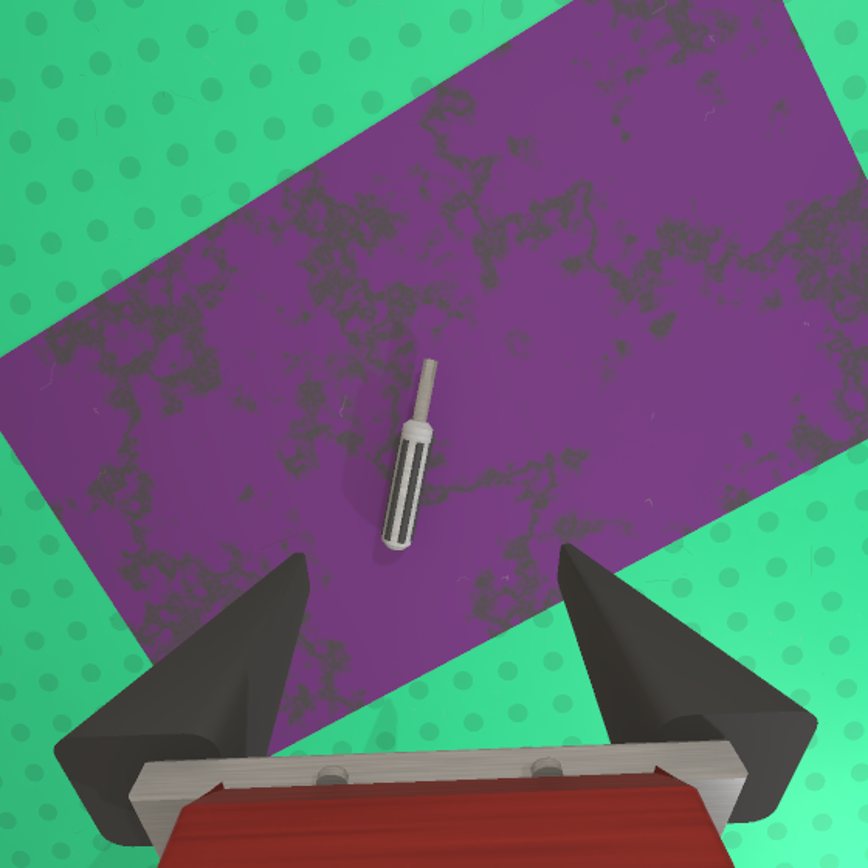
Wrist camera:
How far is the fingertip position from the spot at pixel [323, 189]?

About 19.7 cm.

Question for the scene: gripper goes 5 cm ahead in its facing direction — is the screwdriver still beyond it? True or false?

True.

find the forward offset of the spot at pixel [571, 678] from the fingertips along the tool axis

About 6.6 cm.

